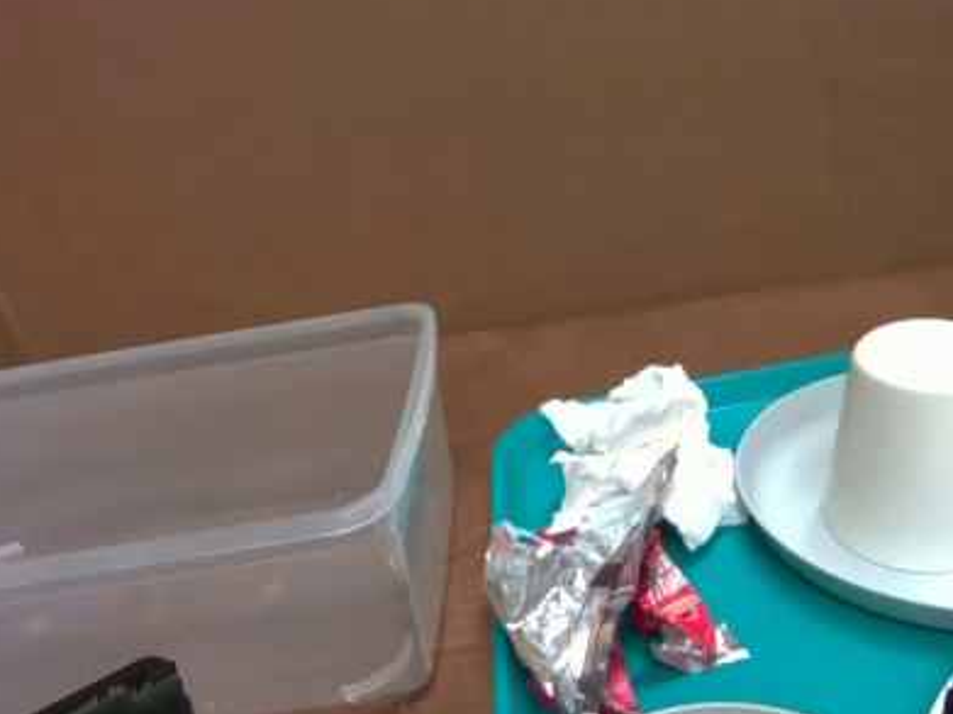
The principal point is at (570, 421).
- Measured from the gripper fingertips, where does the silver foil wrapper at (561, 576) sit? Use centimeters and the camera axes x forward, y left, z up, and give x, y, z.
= (19.7, 0.1, -2.3)
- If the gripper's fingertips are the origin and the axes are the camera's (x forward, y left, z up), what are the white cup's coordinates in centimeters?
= (21.1, -13.7, 0.5)
